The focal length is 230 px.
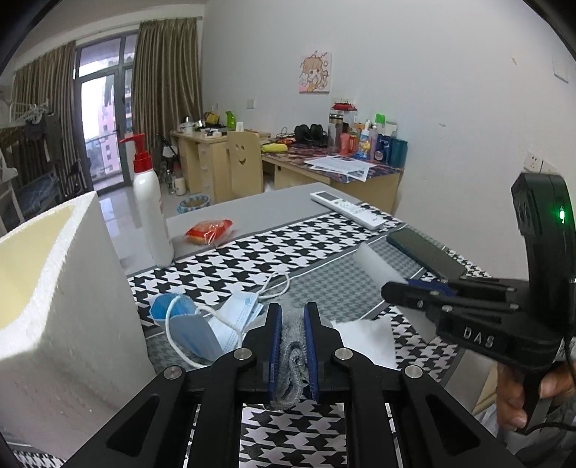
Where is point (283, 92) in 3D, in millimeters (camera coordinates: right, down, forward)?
(-40, -1151, 1595)

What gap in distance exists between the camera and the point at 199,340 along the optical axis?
0.167m

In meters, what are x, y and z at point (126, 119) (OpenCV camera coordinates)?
(-2.494, -1.841, 2.564)

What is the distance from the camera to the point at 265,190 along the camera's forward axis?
1.162 metres

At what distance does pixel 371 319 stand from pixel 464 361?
0.141 meters

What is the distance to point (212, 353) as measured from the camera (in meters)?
0.183

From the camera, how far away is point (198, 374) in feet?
0.224

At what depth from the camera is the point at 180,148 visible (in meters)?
2.489

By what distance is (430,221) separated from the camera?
40.20 inches

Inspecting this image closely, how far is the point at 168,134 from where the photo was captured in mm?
2993

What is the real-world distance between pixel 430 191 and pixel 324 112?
2.780ft

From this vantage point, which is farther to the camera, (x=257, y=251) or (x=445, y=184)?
(x=445, y=184)

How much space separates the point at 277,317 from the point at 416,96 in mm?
1228

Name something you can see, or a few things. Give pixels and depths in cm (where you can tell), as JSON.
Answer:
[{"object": "grey sock", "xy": [292, 349], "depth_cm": 10.7}, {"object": "white foam box", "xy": [56, 297]}]

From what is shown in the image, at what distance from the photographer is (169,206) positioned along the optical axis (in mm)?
2296

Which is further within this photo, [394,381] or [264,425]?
[264,425]

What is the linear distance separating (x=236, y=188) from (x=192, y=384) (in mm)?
1371
